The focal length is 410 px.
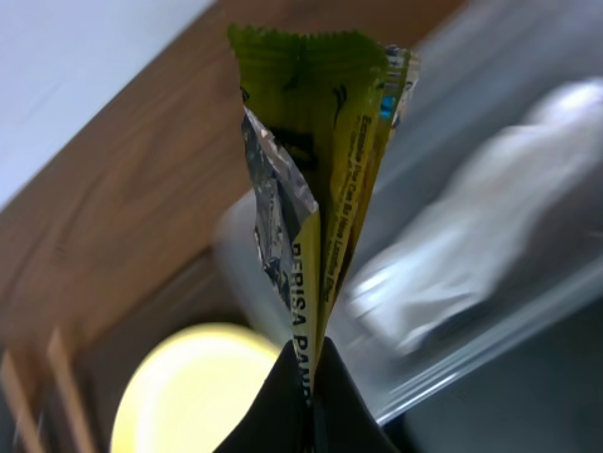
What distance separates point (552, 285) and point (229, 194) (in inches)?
9.73

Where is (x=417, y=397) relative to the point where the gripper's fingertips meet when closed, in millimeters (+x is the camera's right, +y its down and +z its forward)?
(75, 77, 170)

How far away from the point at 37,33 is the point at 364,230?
312 mm

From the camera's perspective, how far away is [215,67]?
0.380 m

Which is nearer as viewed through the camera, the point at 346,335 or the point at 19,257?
the point at 346,335

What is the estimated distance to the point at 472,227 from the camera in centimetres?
26.0

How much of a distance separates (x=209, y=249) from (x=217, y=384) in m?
0.107

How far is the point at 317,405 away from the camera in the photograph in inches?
2.63

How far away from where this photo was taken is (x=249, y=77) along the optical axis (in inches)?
3.03

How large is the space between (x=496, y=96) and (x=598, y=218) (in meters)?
0.101

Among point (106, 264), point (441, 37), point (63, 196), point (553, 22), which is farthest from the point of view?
point (63, 196)

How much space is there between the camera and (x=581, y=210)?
0.248 m

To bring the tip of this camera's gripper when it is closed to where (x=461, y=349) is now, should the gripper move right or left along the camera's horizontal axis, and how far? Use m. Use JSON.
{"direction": "right", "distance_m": 0.102}

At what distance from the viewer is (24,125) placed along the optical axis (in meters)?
0.393

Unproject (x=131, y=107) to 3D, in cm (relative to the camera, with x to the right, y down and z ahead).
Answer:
(-17.2, -12.0, 41.0)

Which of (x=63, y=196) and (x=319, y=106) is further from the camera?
(x=63, y=196)

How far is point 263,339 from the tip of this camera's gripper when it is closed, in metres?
0.217

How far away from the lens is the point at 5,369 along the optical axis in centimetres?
40.6

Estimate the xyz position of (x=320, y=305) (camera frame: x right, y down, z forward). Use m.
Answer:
(0.004, 0.014, 0.074)

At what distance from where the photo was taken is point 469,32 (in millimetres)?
293

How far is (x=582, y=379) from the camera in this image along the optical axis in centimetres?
23.5

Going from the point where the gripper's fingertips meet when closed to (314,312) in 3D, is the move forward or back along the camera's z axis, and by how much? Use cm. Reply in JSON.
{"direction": "back", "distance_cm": 2.1}

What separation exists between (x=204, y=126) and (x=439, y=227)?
22.7 centimetres

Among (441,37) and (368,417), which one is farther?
(441,37)

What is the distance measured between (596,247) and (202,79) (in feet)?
1.115

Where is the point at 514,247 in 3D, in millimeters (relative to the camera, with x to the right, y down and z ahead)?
(134, 13, 255)

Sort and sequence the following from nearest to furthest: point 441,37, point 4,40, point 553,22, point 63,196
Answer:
point 553,22, point 441,37, point 4,40, point 63,196
